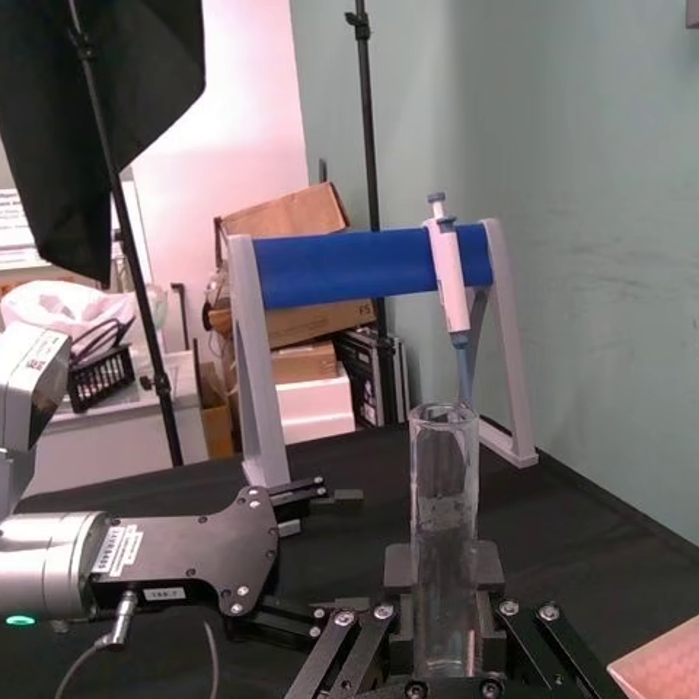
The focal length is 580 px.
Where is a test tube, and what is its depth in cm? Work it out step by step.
Pixel: (452, 557)
Endpoints: (411, 540), (474, 540)
Apparent size = 474 - 411 = 63 px
Real size: about 1.6 cm
Distance from the camera = focal length * real size / apparent size = 580 * 1.6 / 63 = 14.7 cm
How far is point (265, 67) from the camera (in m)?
2.415
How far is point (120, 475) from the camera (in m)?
1.147
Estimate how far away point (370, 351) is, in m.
1.688
